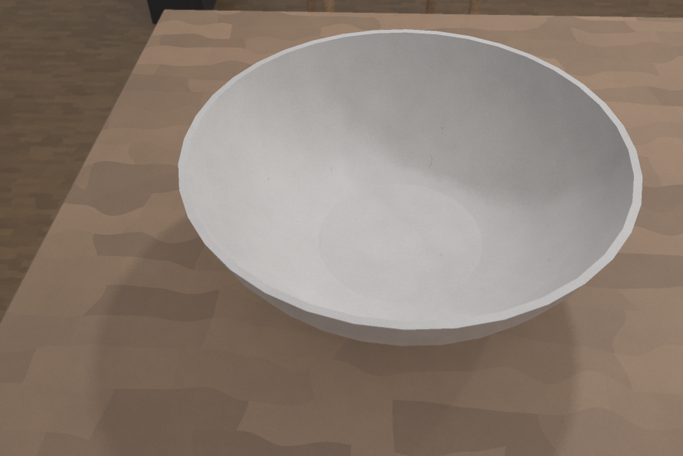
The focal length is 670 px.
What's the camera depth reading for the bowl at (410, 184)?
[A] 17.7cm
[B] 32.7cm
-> B
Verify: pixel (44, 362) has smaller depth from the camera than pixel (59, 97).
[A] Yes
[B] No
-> A
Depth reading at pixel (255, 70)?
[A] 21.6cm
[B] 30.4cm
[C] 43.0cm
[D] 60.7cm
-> B
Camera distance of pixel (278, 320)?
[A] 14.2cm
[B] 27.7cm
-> B
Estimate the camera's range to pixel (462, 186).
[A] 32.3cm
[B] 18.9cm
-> A
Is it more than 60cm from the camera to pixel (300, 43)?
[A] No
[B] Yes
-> A
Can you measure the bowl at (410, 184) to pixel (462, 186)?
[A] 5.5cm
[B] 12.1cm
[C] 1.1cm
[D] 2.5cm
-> D
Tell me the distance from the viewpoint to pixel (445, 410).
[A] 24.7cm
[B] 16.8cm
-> A
